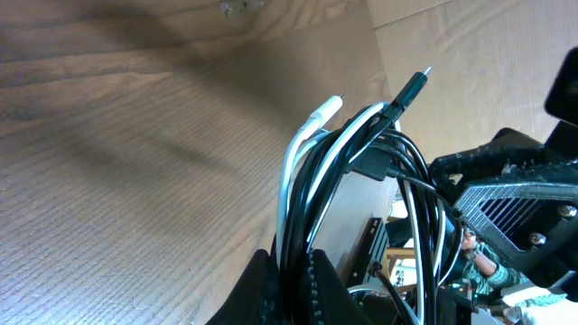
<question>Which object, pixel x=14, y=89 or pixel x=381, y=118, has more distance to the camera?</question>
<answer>pixel x=14, y=89</answer>
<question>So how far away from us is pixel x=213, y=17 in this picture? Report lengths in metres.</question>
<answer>0.303 meters</answer>
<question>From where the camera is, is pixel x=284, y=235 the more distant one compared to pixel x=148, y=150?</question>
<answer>no</answer>
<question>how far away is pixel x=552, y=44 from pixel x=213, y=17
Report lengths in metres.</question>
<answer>0.723 meters</answer>
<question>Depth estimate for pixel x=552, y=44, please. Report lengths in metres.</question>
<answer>0.623 meters</answer>
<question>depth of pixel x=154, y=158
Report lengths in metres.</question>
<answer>0.235 meters</answer>
